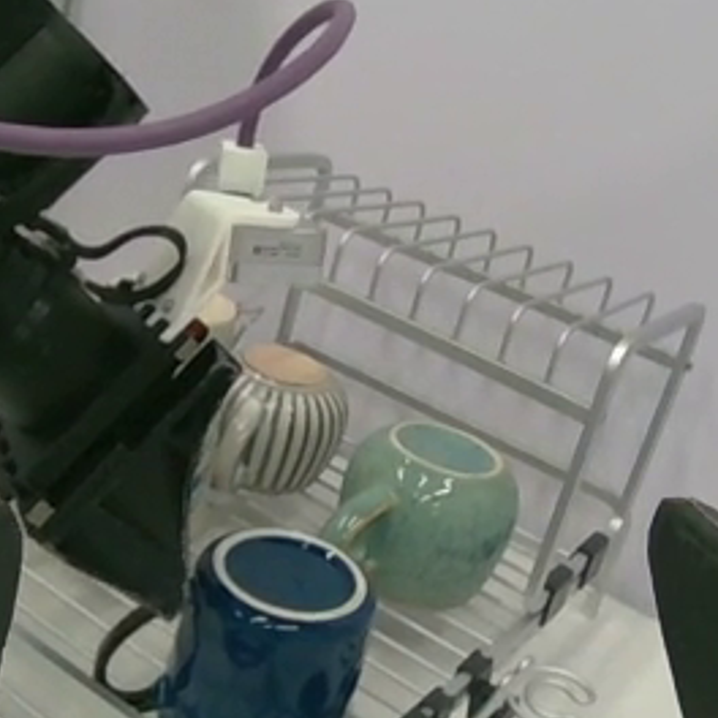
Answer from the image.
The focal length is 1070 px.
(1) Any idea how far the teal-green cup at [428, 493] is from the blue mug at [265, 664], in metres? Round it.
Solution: 0.18 m
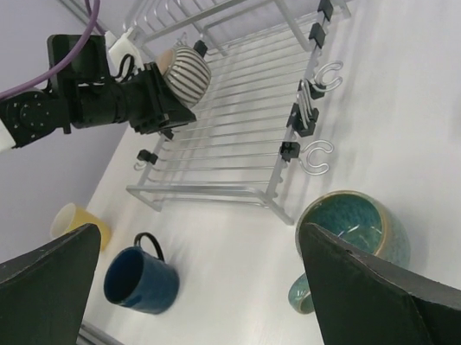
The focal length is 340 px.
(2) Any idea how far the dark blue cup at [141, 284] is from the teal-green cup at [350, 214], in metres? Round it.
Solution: 0.30 m
